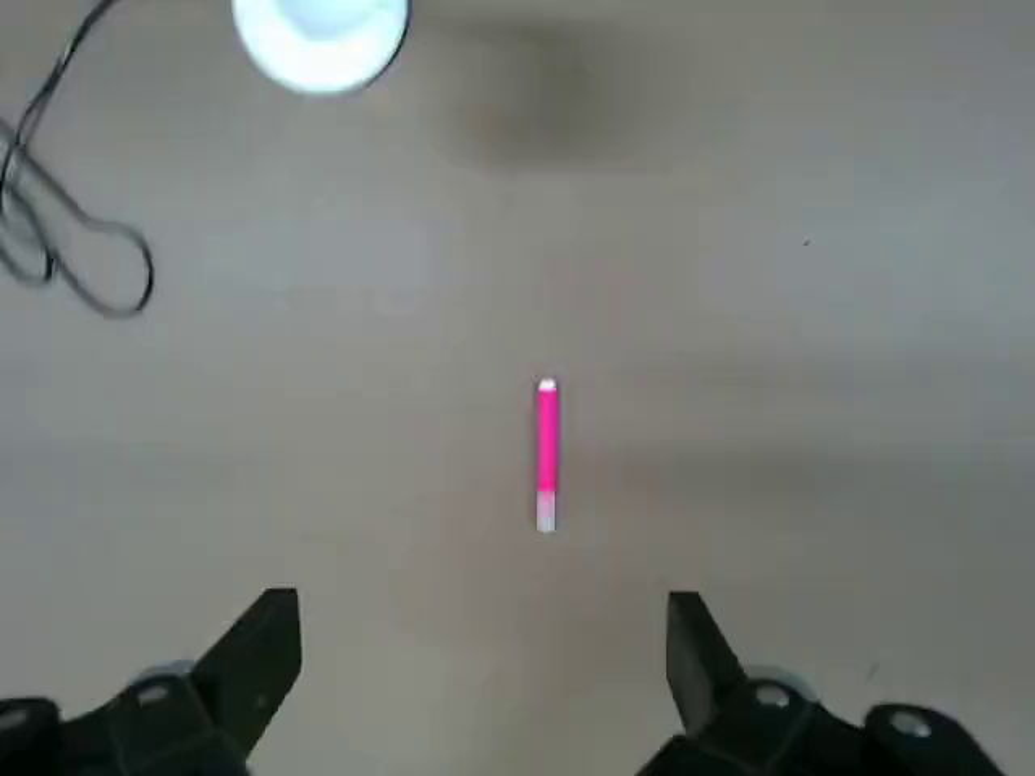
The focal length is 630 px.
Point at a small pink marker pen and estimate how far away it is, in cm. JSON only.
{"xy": [547, 400], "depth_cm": 53.8}
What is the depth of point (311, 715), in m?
0.595
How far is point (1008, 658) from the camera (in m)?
0.567
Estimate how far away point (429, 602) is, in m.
0.575
